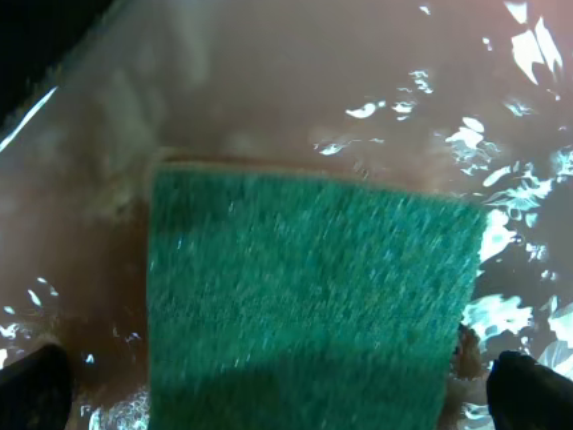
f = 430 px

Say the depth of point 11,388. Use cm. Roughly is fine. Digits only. 7
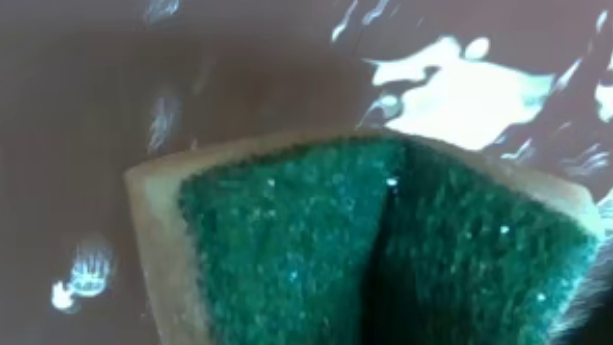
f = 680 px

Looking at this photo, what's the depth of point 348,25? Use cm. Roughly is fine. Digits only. 16
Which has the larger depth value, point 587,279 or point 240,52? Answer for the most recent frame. point 587,279
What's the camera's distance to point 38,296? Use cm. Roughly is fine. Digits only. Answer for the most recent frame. 16
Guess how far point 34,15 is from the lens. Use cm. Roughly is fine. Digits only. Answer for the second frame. 15
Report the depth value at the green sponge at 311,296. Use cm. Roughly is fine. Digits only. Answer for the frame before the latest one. 9
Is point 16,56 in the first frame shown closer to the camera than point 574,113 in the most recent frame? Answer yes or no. Yes
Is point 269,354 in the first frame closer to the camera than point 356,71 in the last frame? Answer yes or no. Yes
